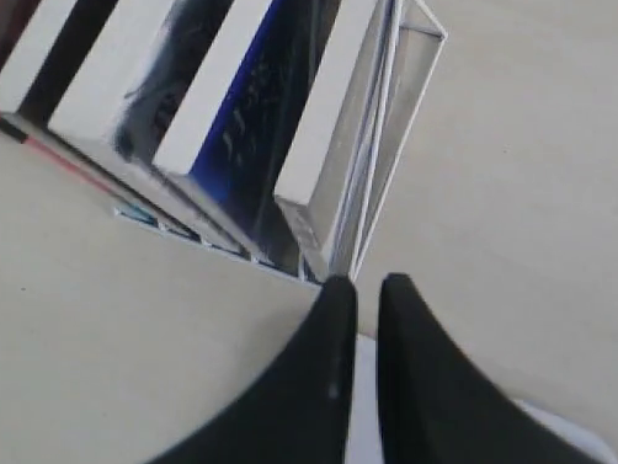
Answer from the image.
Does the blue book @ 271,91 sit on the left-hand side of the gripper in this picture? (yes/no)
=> yes
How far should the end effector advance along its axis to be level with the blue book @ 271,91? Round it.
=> 12cm
